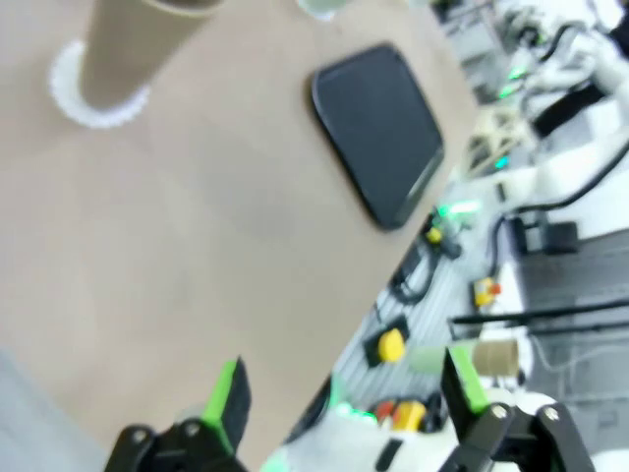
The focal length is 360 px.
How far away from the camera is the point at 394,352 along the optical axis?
70.0cm

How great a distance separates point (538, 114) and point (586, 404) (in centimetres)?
242.8

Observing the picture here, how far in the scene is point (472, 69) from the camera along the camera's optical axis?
2.202 metres

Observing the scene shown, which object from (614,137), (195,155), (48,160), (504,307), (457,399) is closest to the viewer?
(457,399)

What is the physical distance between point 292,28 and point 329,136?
0.562 feet

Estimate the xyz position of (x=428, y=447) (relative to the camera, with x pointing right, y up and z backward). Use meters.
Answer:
(0.147, -0.269, -0.402)

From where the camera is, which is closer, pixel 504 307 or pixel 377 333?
pixel 377 333

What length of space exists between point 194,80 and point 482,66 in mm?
2402

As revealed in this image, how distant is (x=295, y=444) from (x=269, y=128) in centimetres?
47.2

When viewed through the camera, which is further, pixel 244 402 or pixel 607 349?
pixel 607 349

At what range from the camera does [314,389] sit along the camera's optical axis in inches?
15.33

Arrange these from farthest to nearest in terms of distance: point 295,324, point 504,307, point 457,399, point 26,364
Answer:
point 504,307
point 295,324
point 26,364
point 457,399

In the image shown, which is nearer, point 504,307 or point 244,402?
point 244,402

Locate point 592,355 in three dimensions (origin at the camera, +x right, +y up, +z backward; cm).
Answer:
(245.6, -100.7, -240.7)

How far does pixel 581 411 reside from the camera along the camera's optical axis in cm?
224.6

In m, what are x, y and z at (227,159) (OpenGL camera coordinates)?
(-0.092, 0.085, -0.356)

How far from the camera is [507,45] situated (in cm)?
173.9

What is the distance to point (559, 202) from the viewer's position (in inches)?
30.30

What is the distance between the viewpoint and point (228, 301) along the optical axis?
0.335 m

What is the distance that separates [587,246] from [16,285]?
4.052m

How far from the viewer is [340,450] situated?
47.5cm

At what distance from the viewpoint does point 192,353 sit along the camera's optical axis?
0.981 feet

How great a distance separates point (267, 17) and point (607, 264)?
3923 millimetres
